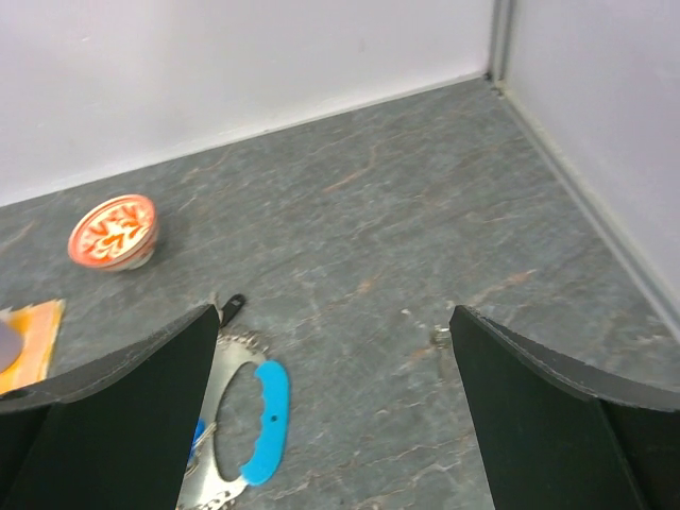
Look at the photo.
How much distance separates the camera from the spot at pixel column 38, row 230? Round it. About 65 centimeters.
If I'm looking through this camera, how far away is the spot at pixel column 633, row 479? Round it. It's about 6 centimeters away.
Would you say the spot at pixel column 47, row 442 lies more than 3 centimeters from where the camera is? (Y/N) Y
I want to know how far the spot at pixel column 549, row 381 is from the camera. Round it. 8 centimeters or so.
distance camera the spot at pixel column 420, row 52
Round it. Its depth is about 65 centimeters.
